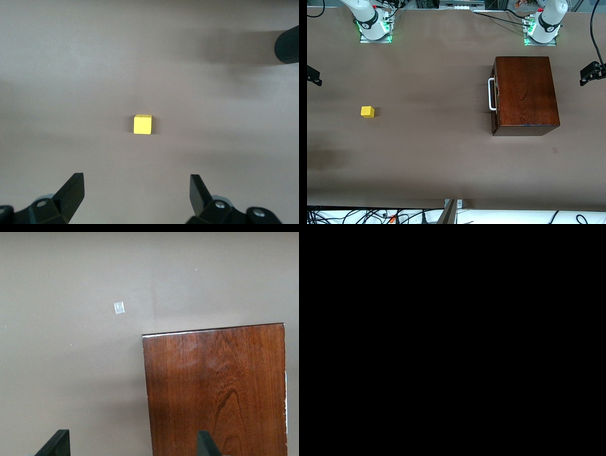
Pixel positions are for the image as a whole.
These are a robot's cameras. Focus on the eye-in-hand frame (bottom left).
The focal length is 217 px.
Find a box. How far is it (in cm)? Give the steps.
Pixel: (218, 402)
Edges: (149, 411), (285, 399)
Size in the image = √((285 - 149)² + (411 - 399)²) = 137 px
Real size ≈ 25.4 cm
Distance = focal length × real size / size in the image = 217 × 25.4 / 137 = 40.2 cm
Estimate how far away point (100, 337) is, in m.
0.587
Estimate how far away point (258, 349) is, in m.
0.386
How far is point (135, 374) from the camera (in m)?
0.599
